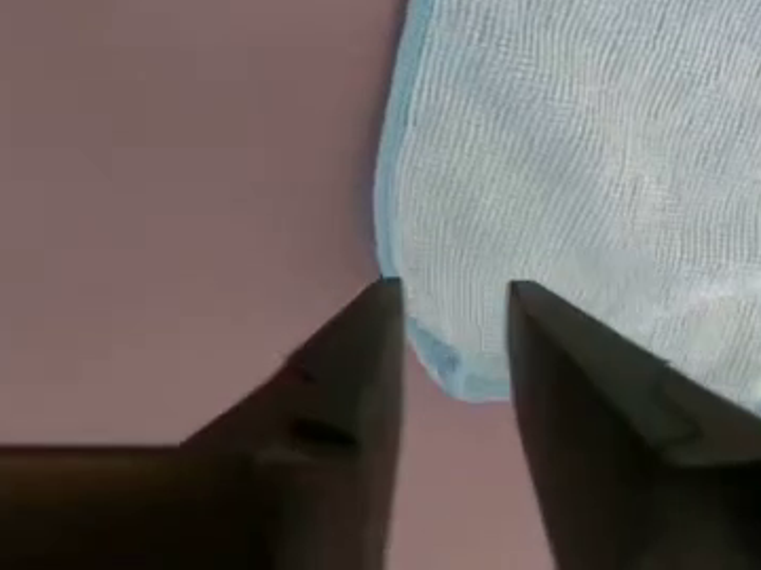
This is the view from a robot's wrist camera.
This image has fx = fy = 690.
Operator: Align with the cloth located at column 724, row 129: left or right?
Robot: right
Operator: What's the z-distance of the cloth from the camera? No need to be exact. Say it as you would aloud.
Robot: eight inches
